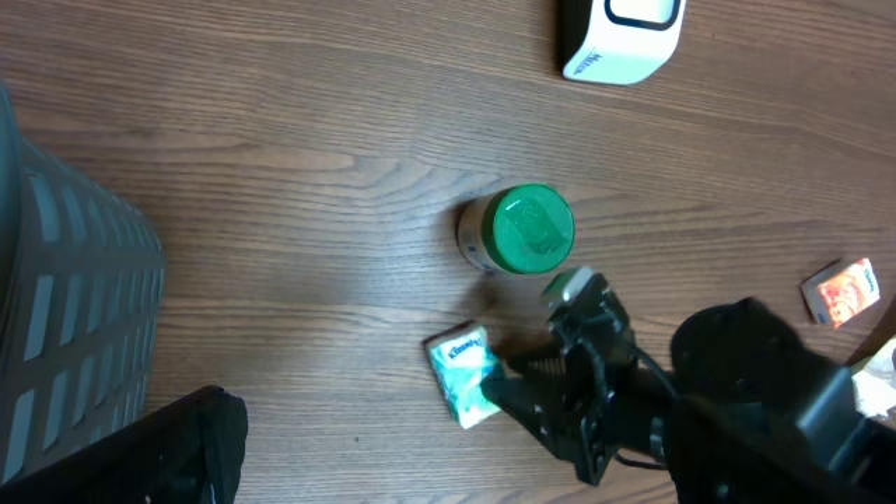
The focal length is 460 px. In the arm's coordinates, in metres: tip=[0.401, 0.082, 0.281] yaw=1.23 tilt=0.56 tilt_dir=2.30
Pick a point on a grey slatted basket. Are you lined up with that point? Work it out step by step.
Grey slatted basket: pixel (81, 258)
Where the gripper would land: (346, 302)
Error right in the image ≈ -0.114 m
Error up in the image ≈ 0.033 m
Image right, in the arm's axes = (cos(yaw), sin(yaw)) = (cos(1.23), sin(1.23)) = (0.334, 0.942)
Image up, in the arm's axes = (-sin(yaw), cos(yaw)) = (-0.942, 0.334)
Move = error right · image right + error up · image up = -0.114 · (0.334, 0.942) + 0.033 · (-0.942, 0.334) = (-0.069, -0.096) m
Goal = tip + move = (0.401, 0.082) + (-0.069, -0.096) = (0.332, -0.014) m
Distance to move = √((-0.069)² + (-0.096)²) = 0.118 m
Lined up (within 0.02 m)? 0.118 ≥ 0.02, so no
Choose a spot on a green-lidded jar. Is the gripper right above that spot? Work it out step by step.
Green-lidded jar: pixel (518, 223)
Where the gripper would land: (346, 302)
Error right in the image ≈ 0.111 m
Error up in the image ≈ 0.061 m
Image right, in the arm's axes = (cos(yaw), sin(yaw)) = (cos(1.23), sin(1.23)) = (0.334, 0.942)
Image up, in the arm's axes = (-sin(yaw), cos(yaw)) = (-0.942, 0.334)
Move = error right · image right + error up · image up = 0.111 · (0.334, 0.942) + 0.061 · (-0.942, 0.334) = (-0.020, 0.125) m
Goal = tip + move = (0.401, 0.082) + (-0.020, 0.125) = (0.381, 0.207) m
Distance to move = √((-0.020)² + 0.125²) = 0.127 m
Lined up (within 0.02 m)? 0.127 ≥ 0.02, so no
